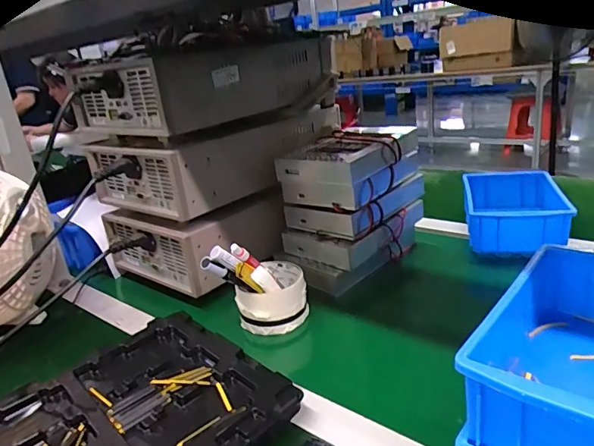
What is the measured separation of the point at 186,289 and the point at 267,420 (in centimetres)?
27.9

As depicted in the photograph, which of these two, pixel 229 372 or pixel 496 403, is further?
pixel 229 372

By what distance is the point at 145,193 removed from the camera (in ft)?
2.014

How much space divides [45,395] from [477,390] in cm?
38.4

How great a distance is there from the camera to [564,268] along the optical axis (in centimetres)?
39.9

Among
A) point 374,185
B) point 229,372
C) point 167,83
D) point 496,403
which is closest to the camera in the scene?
point 496,403

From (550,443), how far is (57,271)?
61.4cm

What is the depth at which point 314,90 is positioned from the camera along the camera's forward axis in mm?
721

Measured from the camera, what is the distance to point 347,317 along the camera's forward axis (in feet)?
2.058

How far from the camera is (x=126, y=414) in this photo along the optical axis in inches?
15.83

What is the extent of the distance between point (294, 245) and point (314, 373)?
0.570ft

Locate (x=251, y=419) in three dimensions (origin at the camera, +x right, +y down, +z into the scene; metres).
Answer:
(-0.037, 0.159, 0.376)

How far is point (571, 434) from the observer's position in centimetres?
24.6

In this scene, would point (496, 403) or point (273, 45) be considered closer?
point (496, 403)

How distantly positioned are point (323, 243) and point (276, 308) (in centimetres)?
12.4

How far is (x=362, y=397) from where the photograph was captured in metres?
0.636

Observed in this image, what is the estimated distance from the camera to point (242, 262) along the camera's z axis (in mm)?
516

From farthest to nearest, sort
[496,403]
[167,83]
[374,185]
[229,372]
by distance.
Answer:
[374,185] > [167,83] > [229,372] > [496,403]

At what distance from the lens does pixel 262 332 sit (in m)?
0.541

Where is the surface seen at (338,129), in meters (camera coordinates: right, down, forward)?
(0.066, -0.150, 0.746)

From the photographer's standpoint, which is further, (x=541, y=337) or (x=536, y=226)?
(x=536, y=226)

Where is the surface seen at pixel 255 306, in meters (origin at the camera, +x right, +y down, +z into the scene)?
(-0.048, 0.097, 0.538)

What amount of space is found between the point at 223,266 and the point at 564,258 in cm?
32.8
